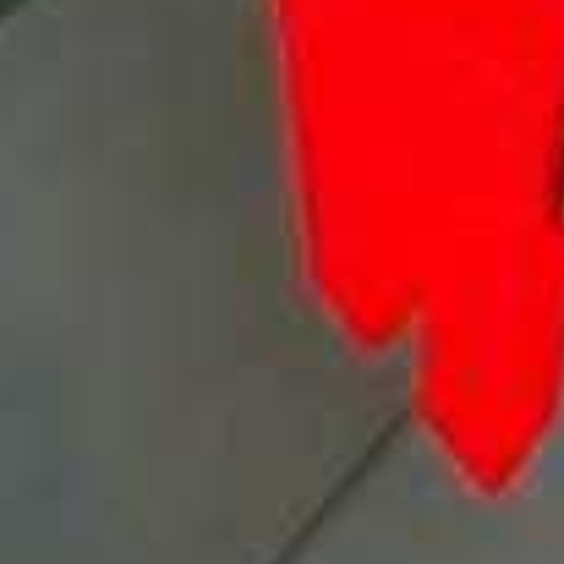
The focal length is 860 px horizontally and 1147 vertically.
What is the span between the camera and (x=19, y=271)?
1.118 feet

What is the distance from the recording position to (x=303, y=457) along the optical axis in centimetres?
39.5

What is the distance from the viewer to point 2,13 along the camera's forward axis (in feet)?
1.103

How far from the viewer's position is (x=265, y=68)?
379mm

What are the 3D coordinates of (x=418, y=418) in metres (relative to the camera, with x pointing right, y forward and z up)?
(0.068, 0.422, -0.050)

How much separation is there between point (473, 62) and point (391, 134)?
30mm

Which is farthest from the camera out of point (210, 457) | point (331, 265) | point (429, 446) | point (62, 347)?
point (429, 446)

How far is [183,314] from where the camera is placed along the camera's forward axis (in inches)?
14.50

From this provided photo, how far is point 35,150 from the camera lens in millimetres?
341

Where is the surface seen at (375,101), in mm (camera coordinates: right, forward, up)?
(16, 149, 24)

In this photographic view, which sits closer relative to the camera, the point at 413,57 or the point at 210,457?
the point at 413,57

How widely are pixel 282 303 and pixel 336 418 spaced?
4.9 cm

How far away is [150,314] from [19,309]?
0.050 meters

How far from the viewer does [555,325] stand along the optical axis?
0.161 m

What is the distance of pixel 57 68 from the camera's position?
343mm

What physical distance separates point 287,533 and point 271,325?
7.1cm

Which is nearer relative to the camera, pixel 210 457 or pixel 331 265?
pixel 331 265

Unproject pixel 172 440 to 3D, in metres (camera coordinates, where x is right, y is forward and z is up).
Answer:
(-0.044, 0.369, -0.049)

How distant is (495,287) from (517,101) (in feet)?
0.116

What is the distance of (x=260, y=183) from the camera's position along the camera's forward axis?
14.96 inches

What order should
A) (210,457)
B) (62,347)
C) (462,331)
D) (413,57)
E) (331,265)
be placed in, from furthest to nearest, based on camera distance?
(210,457) > (62,347) > (331,265) > (462,331) > (413,57)

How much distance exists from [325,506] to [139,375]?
0.103 meters

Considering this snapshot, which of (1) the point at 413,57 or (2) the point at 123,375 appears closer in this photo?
(1) the point at 413,57
